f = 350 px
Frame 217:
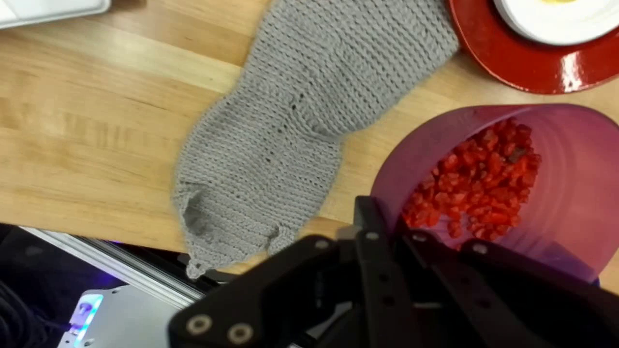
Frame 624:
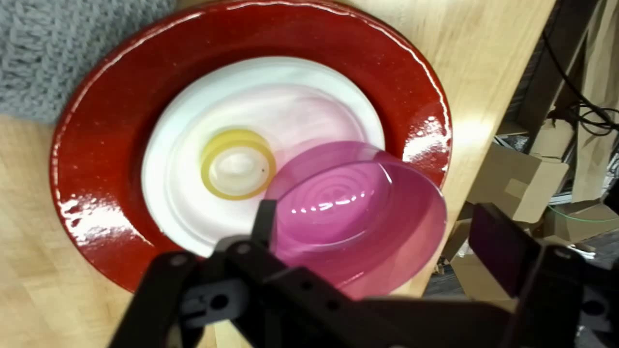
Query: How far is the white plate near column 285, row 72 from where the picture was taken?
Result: 18.9 cm
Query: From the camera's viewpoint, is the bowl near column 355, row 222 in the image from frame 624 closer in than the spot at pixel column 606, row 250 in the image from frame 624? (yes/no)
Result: yes
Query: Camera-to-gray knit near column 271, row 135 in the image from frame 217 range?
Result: 32.3 cm
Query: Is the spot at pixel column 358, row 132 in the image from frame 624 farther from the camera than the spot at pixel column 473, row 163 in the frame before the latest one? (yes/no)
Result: yes
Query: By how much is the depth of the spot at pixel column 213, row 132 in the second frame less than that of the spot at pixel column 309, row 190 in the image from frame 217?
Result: 13.9 cm
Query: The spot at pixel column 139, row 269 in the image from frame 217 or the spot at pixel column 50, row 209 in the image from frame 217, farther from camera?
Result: the spot at pixel column 139, row 269 in the image from frame 217
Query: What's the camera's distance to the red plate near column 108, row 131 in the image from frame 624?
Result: 19.3 cm
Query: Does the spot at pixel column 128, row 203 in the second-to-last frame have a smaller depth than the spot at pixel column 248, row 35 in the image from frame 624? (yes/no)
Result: no
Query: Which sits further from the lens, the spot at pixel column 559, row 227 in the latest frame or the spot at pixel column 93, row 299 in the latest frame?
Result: the spot at pixel column 559, row 227 in the latest frame
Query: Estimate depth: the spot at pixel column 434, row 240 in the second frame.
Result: 23.8 cm
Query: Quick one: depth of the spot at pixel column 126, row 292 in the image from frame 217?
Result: 52.1 cm
